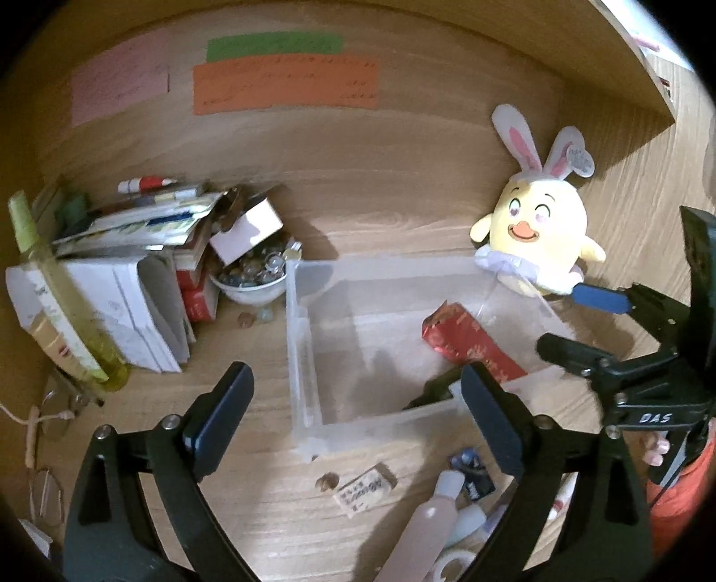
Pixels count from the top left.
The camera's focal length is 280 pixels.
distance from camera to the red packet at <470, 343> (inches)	10.5
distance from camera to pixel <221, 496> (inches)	5.9
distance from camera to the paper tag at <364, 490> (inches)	6.4
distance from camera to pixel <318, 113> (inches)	10.1
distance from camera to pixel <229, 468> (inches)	6.7
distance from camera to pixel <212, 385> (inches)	8.9
